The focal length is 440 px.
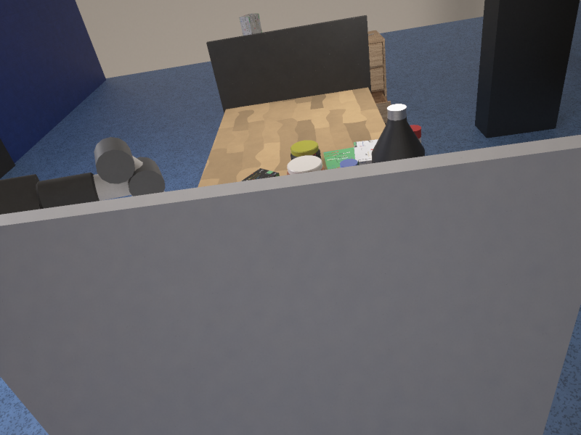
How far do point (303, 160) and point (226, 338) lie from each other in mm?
652

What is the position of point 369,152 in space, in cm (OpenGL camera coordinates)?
(16.3, 13.4, -91.0)

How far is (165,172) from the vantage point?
9.241ft

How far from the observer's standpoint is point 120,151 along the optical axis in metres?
0.624

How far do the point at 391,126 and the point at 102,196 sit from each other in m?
0.460

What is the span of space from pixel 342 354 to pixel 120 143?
1.439 feet

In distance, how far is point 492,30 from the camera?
2250 mm

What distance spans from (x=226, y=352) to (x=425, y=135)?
2469mm

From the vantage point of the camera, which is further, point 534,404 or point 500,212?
point 534,404

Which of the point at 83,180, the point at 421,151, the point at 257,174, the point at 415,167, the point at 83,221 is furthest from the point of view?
the point at 257,174

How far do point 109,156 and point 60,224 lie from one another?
27.9cm

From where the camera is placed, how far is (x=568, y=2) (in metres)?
2.123

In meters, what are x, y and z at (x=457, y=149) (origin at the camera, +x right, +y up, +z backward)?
(0.938, 0.380, -2.464)

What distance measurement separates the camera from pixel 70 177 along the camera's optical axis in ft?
2.091

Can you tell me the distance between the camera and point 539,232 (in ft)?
1.205

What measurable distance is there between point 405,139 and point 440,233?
1.217ft

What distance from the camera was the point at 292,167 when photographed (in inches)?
40.01

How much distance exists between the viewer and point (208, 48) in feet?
5.432

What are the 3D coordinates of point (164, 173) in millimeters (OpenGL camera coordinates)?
(-805, 281, -2811)

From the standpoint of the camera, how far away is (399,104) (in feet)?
2.334

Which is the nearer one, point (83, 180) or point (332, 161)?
point (83, 180)

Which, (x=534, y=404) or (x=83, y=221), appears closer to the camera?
(x=83, y=221)

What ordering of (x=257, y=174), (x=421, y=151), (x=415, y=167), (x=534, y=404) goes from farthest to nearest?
(x=257, y=174), (x=421, y=151), (x=534, y=404), (x=415, y=167)
